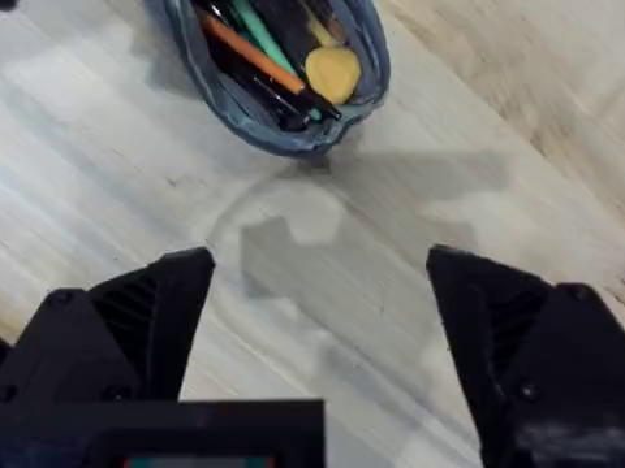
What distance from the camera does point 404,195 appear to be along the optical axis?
1.269 feet

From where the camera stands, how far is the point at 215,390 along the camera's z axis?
41.6cm

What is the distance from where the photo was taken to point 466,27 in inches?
14.32

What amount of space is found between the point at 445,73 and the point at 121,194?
275mm

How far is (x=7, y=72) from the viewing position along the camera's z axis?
0.368m

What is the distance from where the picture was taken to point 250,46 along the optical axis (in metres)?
0.329

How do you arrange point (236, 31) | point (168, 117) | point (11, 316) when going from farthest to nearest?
point (11, 316) > point (168, 117) > point (236, 31)

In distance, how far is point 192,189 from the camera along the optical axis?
0.385 meters

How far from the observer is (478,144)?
0.380m

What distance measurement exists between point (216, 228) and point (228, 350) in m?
0.107

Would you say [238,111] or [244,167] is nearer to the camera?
[238,111]

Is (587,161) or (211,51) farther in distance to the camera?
(587,161)

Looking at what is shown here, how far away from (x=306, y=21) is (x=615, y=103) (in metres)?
0.252

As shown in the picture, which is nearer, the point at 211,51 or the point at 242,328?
the point at 211,51

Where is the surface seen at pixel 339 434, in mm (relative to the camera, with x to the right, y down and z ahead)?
(24, 178, 424)

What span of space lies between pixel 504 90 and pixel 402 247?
5.83 inches

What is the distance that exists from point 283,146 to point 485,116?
174 millimetres

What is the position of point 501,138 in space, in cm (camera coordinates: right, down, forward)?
(15.2, -7.7, 37.9)

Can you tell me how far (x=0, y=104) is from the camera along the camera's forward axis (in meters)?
0.373

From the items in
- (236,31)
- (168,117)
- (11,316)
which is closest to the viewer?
(236,31)

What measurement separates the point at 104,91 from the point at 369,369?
31.5 centimetres

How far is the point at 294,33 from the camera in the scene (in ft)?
1.097

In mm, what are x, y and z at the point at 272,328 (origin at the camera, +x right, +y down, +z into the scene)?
(-34, 80, 406)
